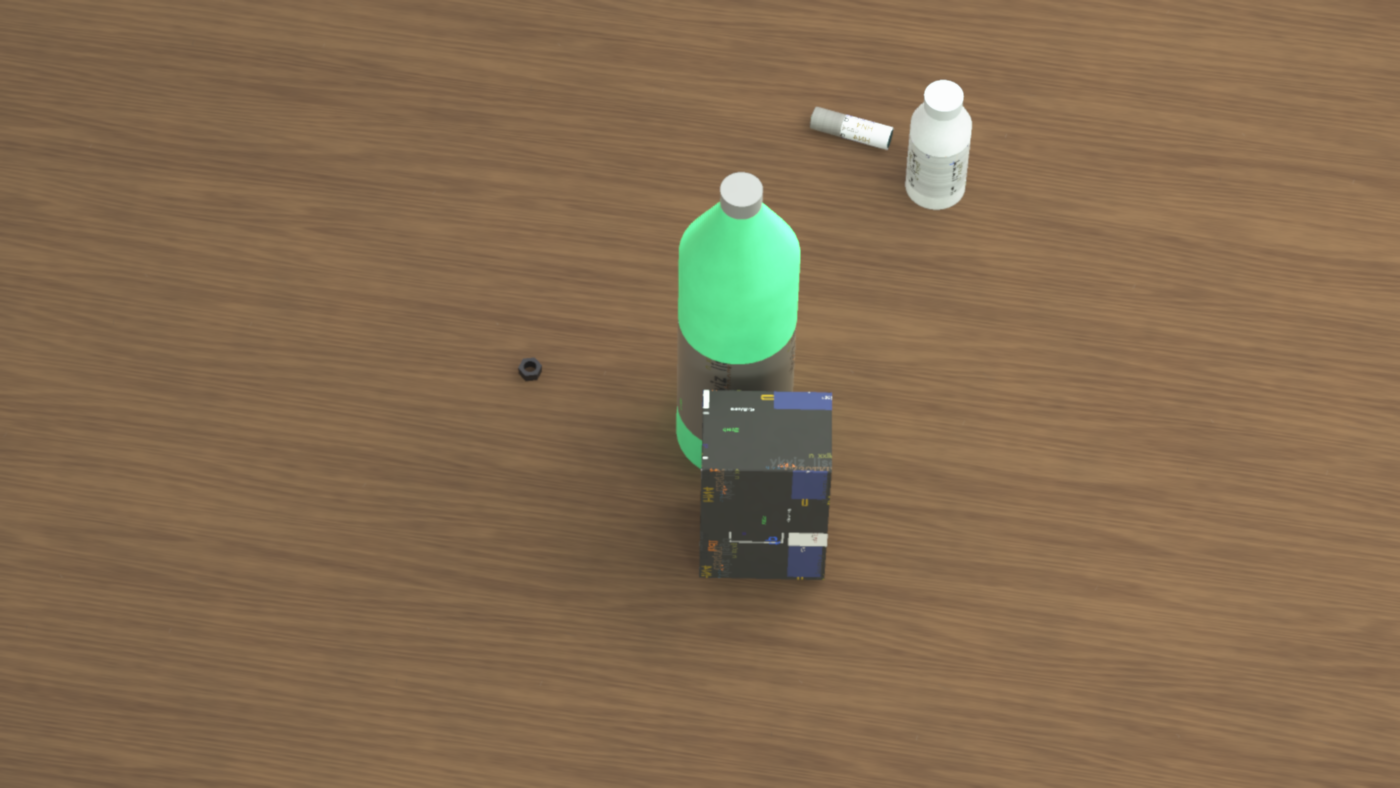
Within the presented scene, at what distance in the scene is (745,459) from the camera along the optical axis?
309.6cm

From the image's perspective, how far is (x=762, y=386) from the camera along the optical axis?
3170 millimetres

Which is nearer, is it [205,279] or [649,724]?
[649,724]

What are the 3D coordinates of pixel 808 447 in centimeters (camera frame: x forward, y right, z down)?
(310.2, 7.9, 3.9)

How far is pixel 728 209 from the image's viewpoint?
3.032m

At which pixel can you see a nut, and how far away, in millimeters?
(527, 364), 3317 millimeters

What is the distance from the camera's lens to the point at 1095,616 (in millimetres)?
3202

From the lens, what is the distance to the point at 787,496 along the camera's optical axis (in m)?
3.119

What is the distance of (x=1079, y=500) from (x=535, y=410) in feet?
1.388

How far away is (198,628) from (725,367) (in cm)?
44.0

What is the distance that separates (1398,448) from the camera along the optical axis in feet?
10.789

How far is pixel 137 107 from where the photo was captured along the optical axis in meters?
3.457

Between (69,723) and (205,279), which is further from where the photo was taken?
(205,279)

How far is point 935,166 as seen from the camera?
11.031ft

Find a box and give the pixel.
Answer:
(765, 484)

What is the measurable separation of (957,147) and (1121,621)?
40.8 cm

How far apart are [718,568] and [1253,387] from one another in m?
0.451

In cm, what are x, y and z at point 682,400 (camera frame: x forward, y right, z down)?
(322.3, -1.3, 0.5)
